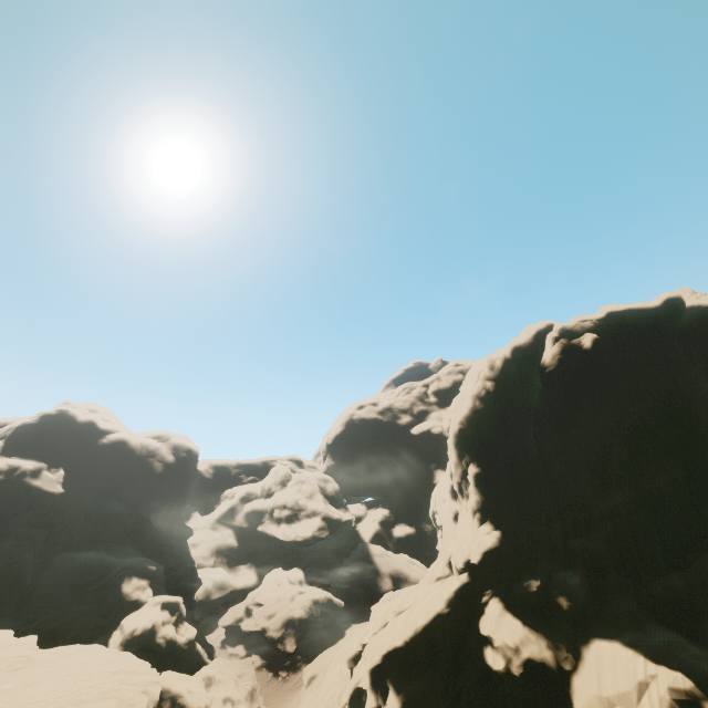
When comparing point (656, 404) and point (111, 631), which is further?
point (111, 631)

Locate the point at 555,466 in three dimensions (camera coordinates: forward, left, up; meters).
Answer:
(31.78, -18.13, -10.08)

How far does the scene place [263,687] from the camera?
4672 cm

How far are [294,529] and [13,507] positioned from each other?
49.4 metres

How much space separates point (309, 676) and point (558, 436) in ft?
136

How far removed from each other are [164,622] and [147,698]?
12.4 meters

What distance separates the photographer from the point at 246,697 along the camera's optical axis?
1590 inches

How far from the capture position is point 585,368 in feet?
97.4

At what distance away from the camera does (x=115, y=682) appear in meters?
31.4

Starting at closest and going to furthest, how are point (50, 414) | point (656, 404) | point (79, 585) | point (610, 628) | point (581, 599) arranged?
1. point (610, 628)
2. point (581, 599)
3. point (656, 404)
4. point (79, 585)
5. point (50, 414)

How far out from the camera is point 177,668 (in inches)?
1708

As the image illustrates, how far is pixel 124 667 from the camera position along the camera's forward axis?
34750 mm

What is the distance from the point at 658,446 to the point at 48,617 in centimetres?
6801

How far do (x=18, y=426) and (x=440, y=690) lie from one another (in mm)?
72142

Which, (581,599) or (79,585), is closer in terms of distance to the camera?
(581,599)

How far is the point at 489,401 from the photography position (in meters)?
34.7

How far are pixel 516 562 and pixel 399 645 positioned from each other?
455 inches

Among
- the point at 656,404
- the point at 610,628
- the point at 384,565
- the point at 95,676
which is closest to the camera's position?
the point at 610,628

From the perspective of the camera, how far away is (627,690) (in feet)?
66.0

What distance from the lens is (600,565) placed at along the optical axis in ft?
92.6

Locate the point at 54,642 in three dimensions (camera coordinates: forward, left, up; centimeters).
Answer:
(4203, 3553, -3422)

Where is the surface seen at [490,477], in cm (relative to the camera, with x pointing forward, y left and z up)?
(3262, -1259, -1137)

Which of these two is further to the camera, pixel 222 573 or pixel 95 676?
pixel 222 573
